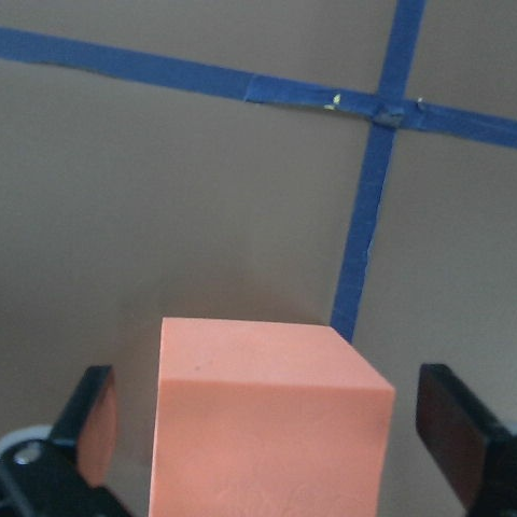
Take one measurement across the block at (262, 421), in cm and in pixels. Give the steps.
Physical size ≈ 5.8 cm
Opposite edges: (157, 416), (388, 429)
Size in pixels = √((388 − 157)² + (429 − 416)²) = 231 px
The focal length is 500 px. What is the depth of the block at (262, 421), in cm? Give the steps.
Distance = focal length × physical size / size in pixels = 500 × 5.8 / 231 = 12.6 cm
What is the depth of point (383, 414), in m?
0.127
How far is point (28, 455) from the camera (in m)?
0.100
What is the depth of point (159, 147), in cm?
17.1
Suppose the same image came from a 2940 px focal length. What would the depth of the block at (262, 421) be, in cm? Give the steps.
Distance = focal length × physical size / size in pixels = 2940 × 5.8 / 231 = 73.8 cm
